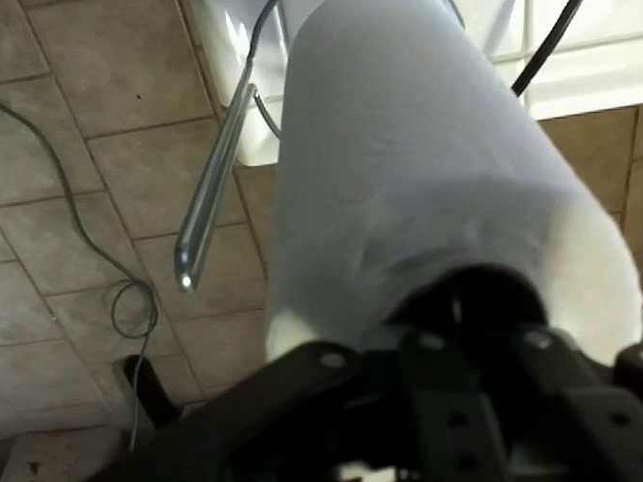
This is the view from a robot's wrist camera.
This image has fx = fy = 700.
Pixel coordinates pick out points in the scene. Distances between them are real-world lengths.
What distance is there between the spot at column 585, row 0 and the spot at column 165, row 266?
They're about 1504 millimeters apart.
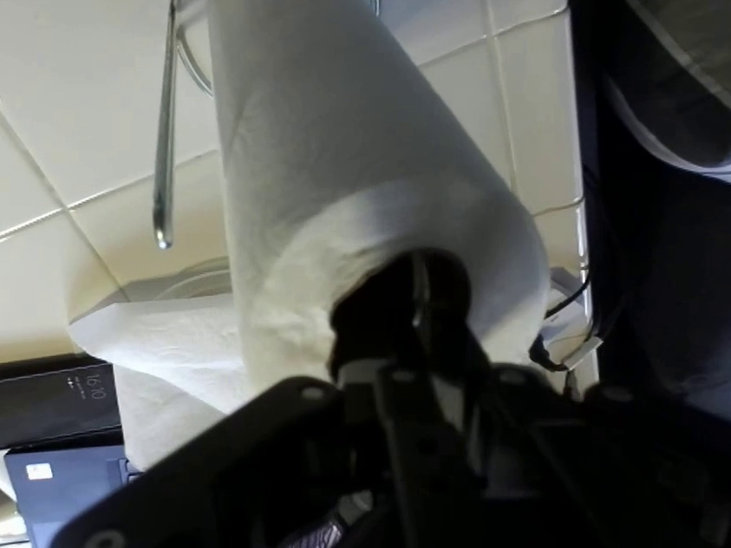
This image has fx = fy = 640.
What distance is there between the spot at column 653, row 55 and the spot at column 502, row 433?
They're about 755 millimeters apart.
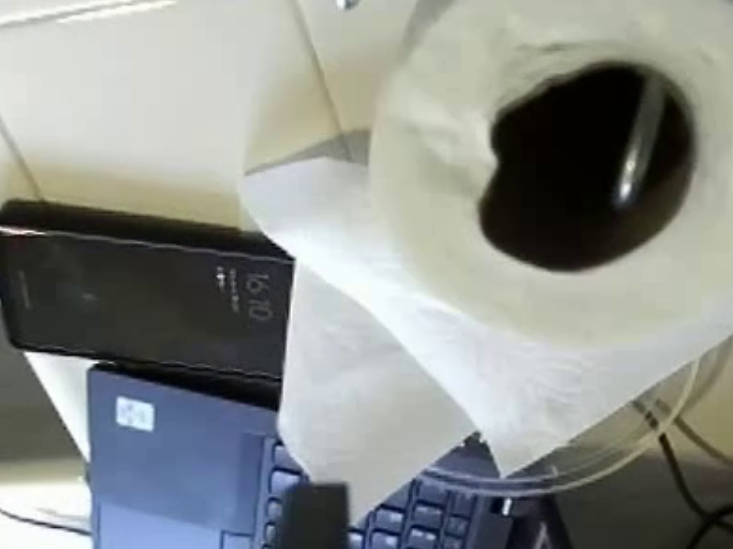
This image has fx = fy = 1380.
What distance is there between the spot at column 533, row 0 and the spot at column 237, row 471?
They're about 514 millimeters apart.
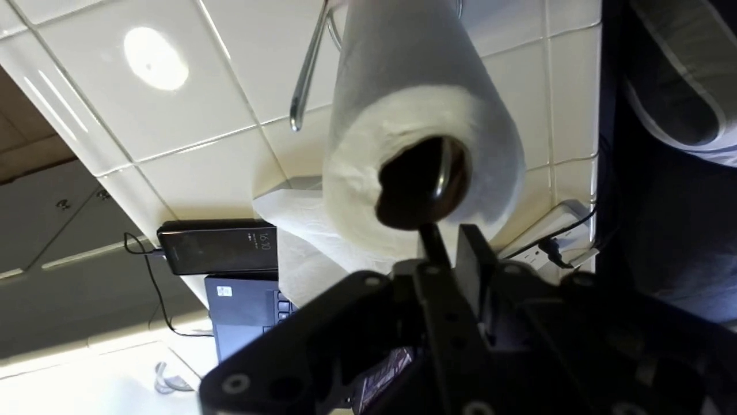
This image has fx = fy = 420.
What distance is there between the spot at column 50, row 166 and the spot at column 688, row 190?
They're about 1874 millimeters apart.
